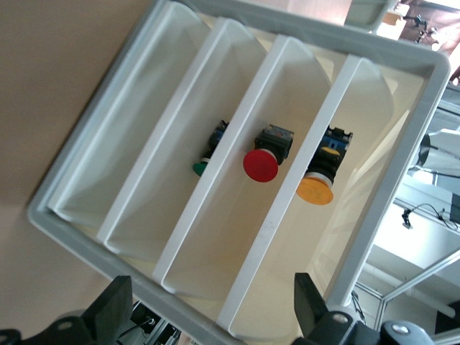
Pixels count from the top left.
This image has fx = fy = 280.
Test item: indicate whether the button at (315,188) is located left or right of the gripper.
right
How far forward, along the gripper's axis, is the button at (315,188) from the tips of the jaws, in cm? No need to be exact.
about 10 cm
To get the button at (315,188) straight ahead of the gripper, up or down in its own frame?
up
